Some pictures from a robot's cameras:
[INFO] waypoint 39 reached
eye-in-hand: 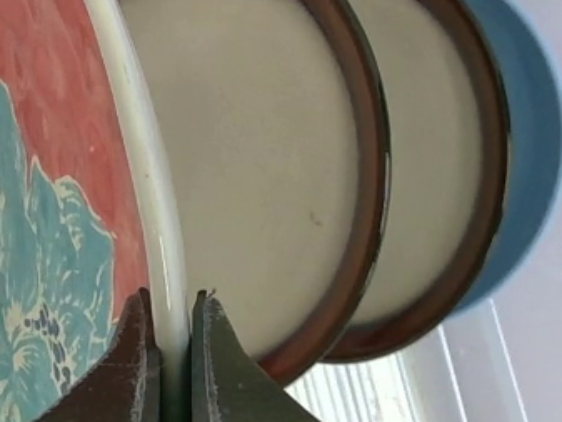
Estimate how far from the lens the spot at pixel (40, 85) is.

The camera sees the spot at pixel (40, 85) at a depth of 192 mm.

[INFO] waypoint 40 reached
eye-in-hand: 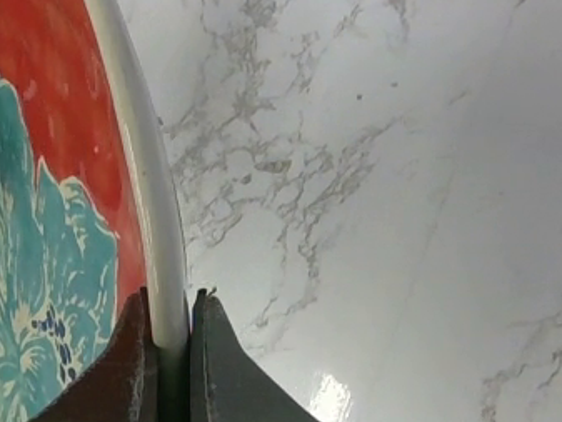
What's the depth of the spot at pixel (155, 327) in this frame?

Looking through the camera, the spot at pixel (155, 327) is about 114 mm away.

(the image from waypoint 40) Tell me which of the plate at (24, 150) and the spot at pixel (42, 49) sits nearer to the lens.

Looking at the plate at (24, 150) and the spot at pixel (42, 49), what sits nearer the lens is the spot at pixel (42, 49).

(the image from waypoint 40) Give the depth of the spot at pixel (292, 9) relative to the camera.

From where the picture was taken, the spot at pixel (292, 9) is about 459 mm away.

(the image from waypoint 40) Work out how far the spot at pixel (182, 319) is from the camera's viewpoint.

Along the camera's viewing axis, the spot at pixel (182, 319) is 117 mm out.

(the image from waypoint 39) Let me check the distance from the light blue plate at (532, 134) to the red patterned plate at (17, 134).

Measured point to point, the light blue plate at (532, 134) and the red patterned plate at (17, 134) are 221 mm apart.

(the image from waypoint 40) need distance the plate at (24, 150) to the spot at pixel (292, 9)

Measured point to point, the plate at (24, 150) and the spot at pixel (292, 9) are 285 mm apart.

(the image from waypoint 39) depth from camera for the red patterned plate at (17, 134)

Measured from the camera, the red patterned plate at (17, 134) is 218 mm away.

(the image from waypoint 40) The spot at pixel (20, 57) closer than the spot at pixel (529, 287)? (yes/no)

yes

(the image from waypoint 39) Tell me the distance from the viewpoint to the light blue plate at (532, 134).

From the lens, the light blue plate at (532, 134) is about 307 mm away.

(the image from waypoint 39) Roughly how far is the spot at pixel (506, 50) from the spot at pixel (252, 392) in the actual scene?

The distance separating the spot at pixel (506, 50) and the spot at pixel (252, 392) is roughly 267 mm.

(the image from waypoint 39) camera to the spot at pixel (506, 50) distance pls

In camera coordinates, the spot at pixel (506, 50) has a depth of 314 mm.

